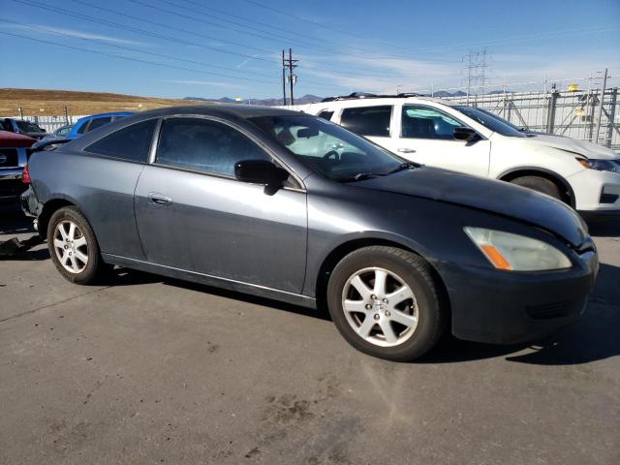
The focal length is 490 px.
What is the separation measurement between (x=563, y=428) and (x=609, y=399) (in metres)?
0.41

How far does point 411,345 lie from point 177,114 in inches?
96.3

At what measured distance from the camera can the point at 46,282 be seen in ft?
14.8

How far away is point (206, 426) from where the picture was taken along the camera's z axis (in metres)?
2.34

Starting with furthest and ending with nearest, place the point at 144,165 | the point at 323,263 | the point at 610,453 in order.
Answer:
the point at 144,165 > the point at 323,263 > the point at 610,453

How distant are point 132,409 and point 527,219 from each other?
7.85ft

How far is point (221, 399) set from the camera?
257cm

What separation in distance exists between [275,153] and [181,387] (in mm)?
1572

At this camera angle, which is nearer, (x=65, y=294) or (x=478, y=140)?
(x=65, y=294)

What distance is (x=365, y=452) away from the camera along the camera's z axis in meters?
2.14

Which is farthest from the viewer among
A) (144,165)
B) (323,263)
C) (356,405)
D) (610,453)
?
(144,165)

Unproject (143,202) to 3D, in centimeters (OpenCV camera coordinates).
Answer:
(-125, -22, 366)

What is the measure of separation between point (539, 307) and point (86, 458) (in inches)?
91.0

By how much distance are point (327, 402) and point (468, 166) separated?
446cm

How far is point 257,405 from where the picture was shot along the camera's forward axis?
8.24ft

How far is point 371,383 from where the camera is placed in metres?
2.69

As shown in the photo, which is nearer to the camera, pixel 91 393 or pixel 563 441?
pixel 563 441

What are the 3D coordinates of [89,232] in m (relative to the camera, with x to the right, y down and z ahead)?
(-1.83, 0.00, 4.06)

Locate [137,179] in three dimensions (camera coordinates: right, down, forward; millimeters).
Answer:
(-1318, -402, 3723)

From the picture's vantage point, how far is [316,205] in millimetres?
3010

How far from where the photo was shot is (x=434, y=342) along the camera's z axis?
276 cm

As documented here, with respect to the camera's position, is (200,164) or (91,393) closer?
(91,393)

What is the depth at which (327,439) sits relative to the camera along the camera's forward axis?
2.24m
